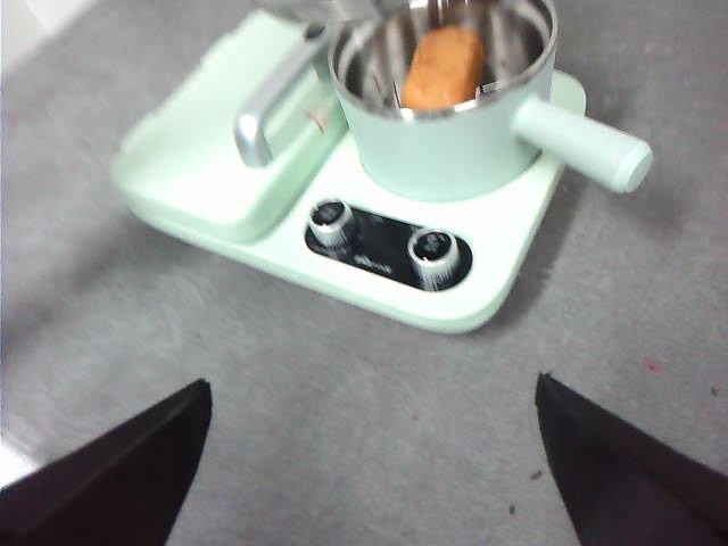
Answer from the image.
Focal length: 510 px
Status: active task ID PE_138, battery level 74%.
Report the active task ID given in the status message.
The active task ID is PE_138.
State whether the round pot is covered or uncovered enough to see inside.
The pot is uncovered enough to see inside.
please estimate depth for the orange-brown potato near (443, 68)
Roughly 350 millimeters.
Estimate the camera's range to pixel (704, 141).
It's 435 millimeters away.
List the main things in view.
Electric cooker with two knobs, pot with a handle, orange-brown item, metal handle, dark gripper fingers, grey surface
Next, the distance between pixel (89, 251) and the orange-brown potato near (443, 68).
Straight line: 398 millimeters.
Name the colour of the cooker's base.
Pale mint green
